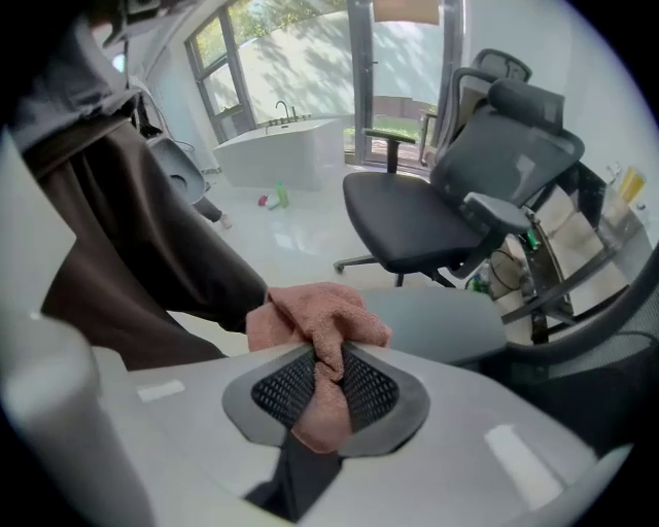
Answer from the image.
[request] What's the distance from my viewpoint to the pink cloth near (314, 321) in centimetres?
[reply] 9.8 cm
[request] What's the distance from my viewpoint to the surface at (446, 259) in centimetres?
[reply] 37.0 cm
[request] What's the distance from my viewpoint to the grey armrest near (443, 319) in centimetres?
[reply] 12.9 cm
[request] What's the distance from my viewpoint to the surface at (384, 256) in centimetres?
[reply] 37.5 cm
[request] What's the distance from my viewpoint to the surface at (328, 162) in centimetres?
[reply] 143.7 cm
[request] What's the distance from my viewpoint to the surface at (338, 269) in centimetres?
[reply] 88.8 cm
